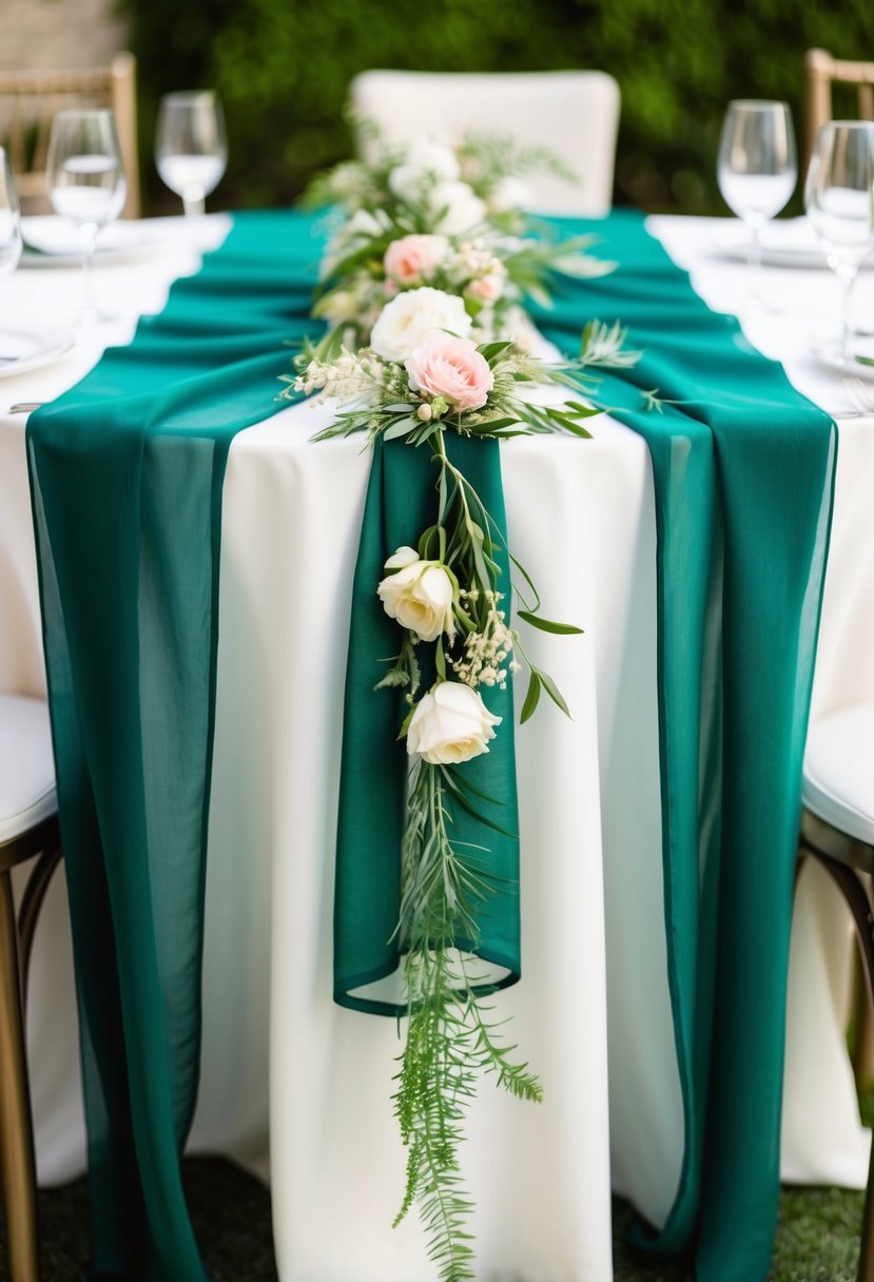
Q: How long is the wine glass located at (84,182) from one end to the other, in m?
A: 0.23
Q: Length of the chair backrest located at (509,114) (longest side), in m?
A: 0.43
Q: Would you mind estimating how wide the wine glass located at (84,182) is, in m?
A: 0.08
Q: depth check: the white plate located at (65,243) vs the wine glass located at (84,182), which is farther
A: white plate
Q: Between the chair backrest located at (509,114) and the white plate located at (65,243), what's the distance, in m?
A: 0.95
